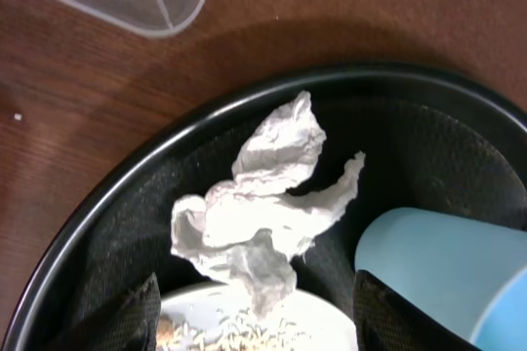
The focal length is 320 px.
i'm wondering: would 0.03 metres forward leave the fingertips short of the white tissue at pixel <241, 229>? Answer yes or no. Yes
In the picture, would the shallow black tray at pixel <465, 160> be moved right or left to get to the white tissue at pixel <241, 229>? Left
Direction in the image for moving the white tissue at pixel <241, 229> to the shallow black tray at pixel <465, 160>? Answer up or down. Up
